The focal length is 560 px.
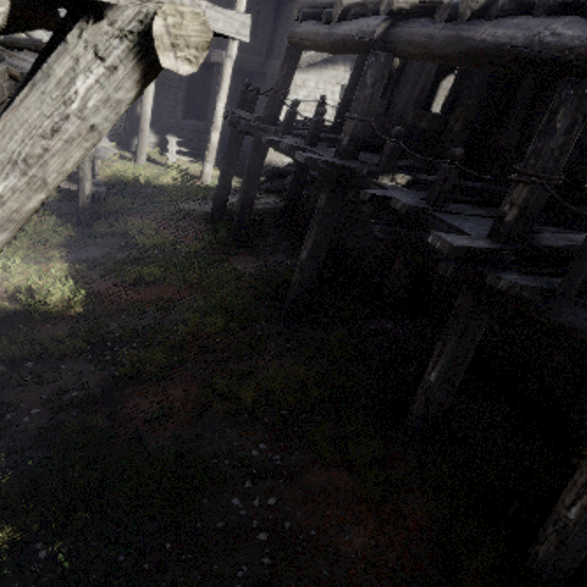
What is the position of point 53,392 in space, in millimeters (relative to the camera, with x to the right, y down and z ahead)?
(-4031, 1677, 8775)

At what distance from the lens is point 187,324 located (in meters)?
10.9

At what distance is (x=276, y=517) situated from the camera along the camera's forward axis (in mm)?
6321

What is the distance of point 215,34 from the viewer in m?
3.33

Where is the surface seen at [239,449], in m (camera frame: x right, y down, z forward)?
(-0.76, 2.15, 7.45)

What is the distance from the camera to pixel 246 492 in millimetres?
6675

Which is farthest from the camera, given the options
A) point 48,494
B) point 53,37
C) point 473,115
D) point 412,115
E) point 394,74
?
point 394,74

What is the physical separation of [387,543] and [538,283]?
3.11 meters

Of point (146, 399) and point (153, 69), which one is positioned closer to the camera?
point (153, 69)

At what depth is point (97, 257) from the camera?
1470 cm

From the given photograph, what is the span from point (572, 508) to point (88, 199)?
15253mm

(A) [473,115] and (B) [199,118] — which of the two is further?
(B) [199,118]

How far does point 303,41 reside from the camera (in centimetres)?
1322

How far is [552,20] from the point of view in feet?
23.9

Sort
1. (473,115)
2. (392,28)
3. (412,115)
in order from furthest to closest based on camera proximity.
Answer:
(412,115)
(473,115)
(392,28)

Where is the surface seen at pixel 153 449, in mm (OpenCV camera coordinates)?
(-1885, 2101, 7135)

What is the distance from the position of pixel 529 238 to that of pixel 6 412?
25.5 ft

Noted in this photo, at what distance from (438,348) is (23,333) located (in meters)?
7.60

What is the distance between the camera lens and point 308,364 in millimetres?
9438

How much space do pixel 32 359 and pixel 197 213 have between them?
9.84 metres

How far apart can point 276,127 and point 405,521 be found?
388 inches

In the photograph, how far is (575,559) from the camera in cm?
566
